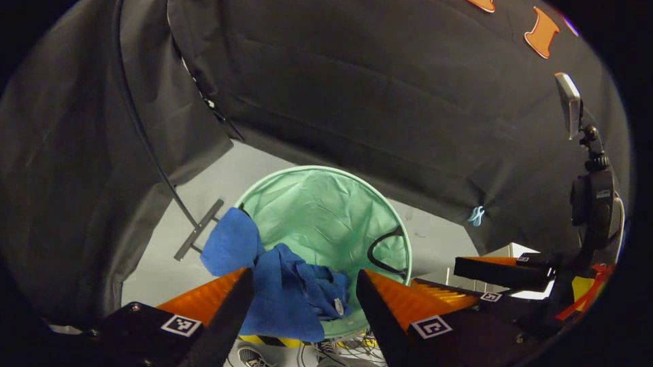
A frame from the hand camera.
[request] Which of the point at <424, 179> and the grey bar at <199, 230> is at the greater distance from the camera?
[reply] the point at <424, 179>
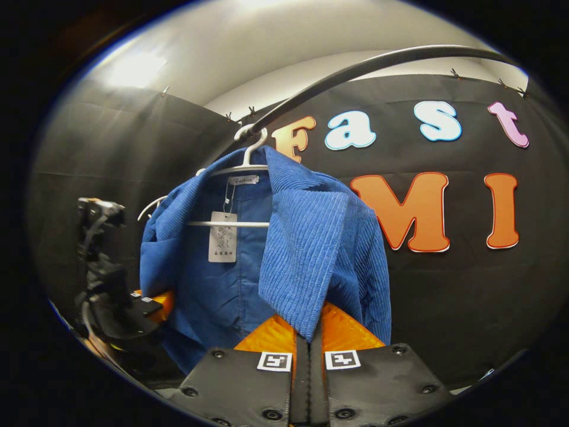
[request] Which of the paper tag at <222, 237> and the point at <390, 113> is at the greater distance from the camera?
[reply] the point at <390, 113>
